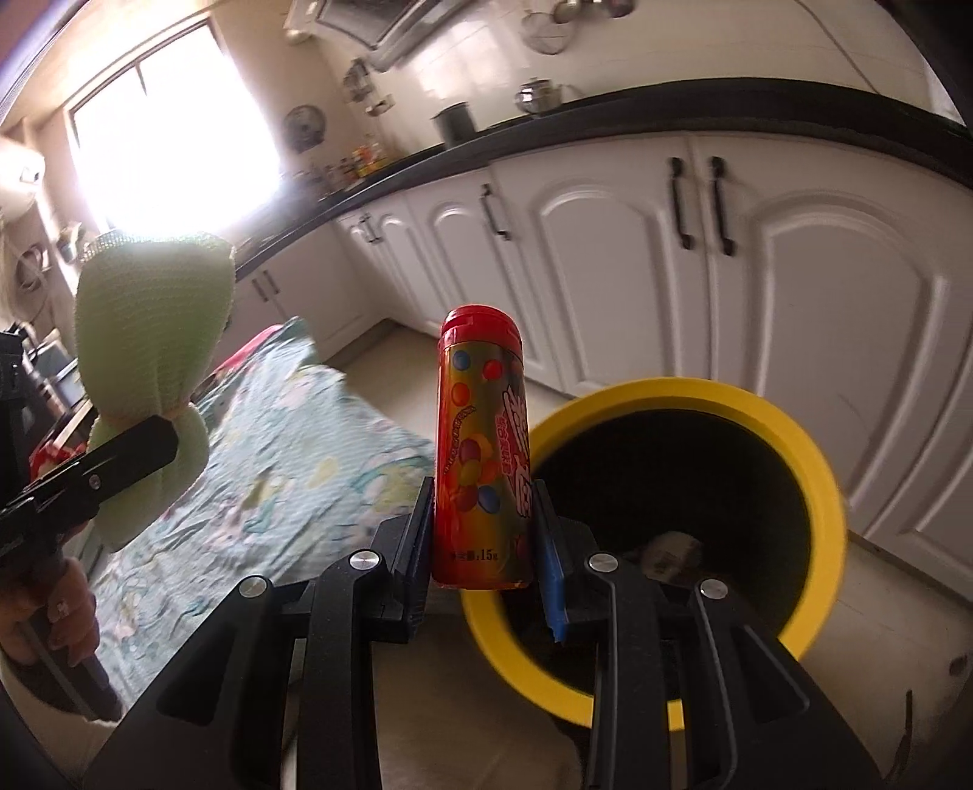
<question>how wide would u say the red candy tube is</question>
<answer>~0.027 m.</answer>
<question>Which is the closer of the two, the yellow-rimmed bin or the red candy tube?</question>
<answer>The red candy tube.</answer>
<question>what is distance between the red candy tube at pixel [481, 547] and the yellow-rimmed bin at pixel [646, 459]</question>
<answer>~0.285 m.</answer>
